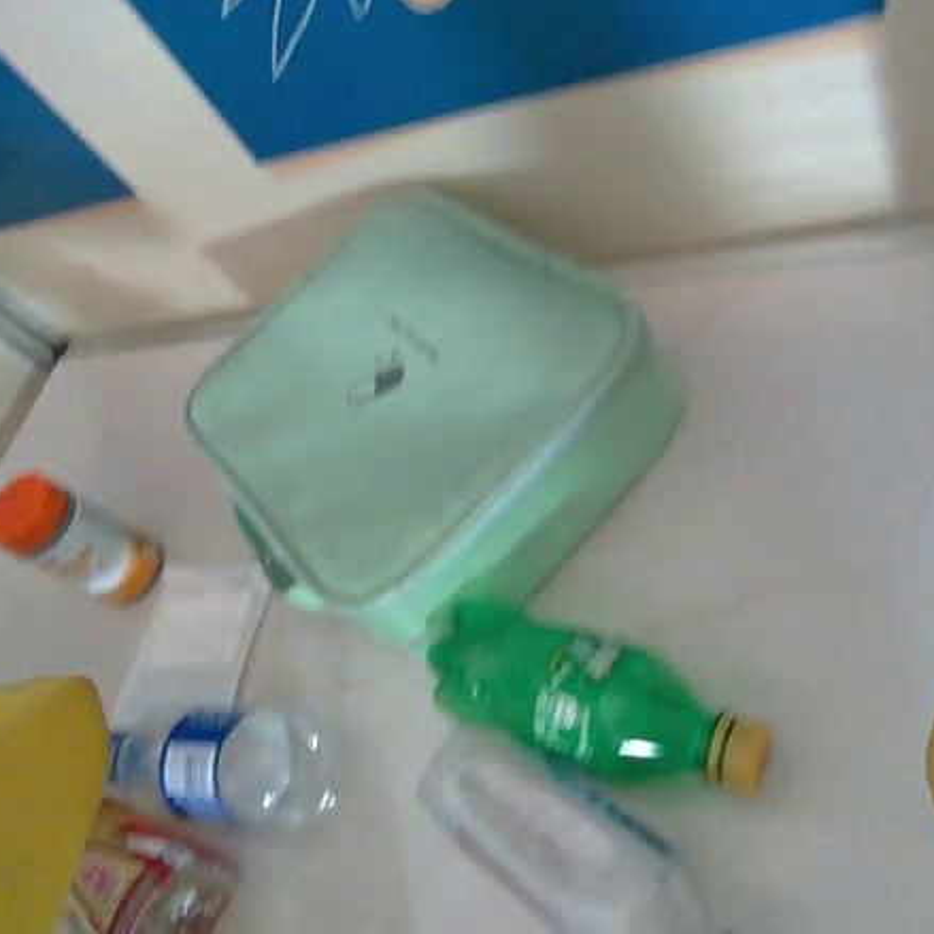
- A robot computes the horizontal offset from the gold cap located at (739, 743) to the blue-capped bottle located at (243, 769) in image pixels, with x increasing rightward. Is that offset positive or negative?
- negative
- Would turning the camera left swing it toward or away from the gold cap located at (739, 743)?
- away from
